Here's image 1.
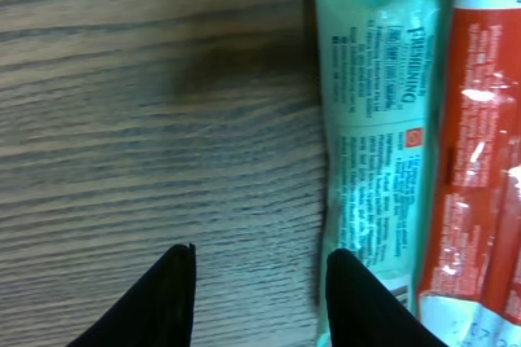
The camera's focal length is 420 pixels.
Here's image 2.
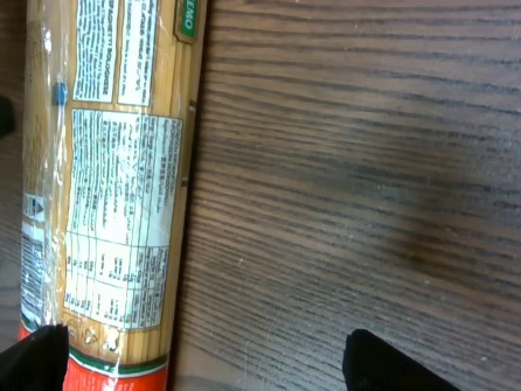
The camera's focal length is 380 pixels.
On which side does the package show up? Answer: Left.
